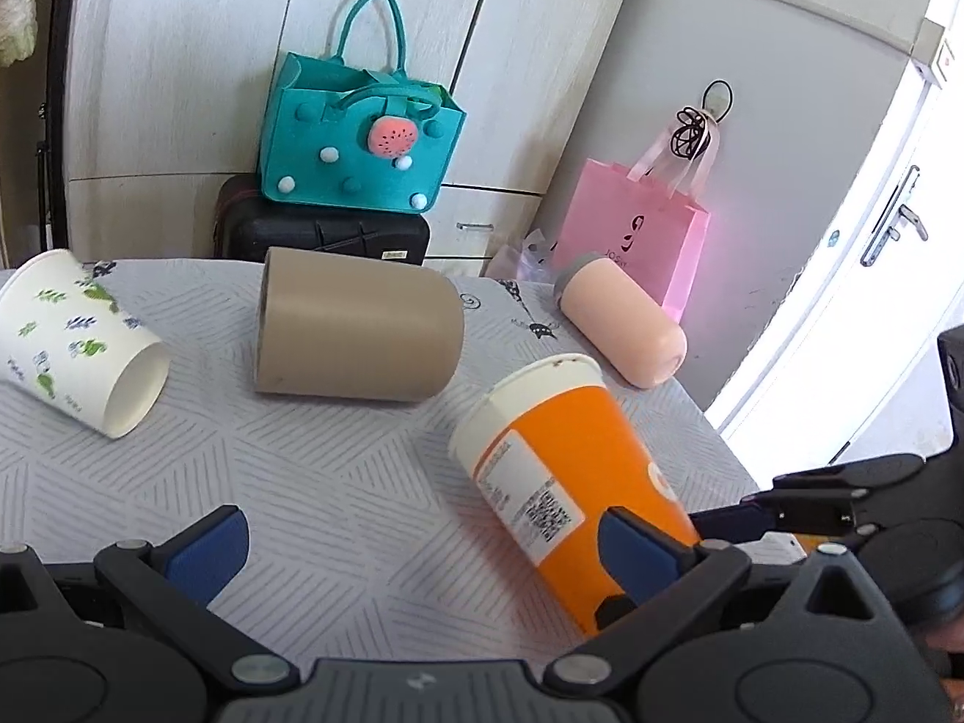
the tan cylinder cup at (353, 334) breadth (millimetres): 77
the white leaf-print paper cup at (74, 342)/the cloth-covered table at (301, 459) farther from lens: cloth-covered table
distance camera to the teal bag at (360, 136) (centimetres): 75.9
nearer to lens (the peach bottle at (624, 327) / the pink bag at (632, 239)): peach bottle
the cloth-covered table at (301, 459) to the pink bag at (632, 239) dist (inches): 35.1
